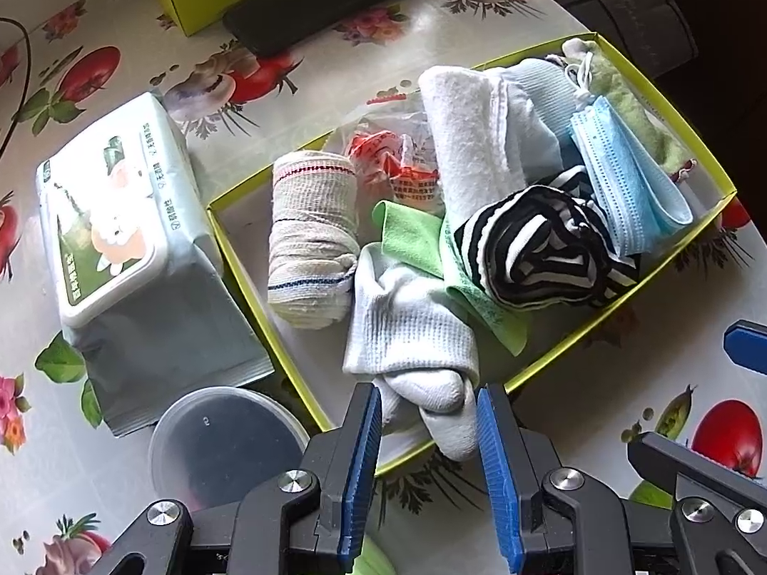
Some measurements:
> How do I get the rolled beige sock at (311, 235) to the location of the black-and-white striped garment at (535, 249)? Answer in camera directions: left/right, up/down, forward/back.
right: 9.5 centimeters / down: 0.7 centimeters / back: 1.0 centimeters
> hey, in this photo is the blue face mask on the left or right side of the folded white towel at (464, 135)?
right
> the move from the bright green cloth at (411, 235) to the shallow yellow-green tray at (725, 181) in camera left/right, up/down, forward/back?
right: 20.6 centimeters / up: 4.7 centimeters / forward: 4.2 centimeters
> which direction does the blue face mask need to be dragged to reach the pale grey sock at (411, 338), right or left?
left
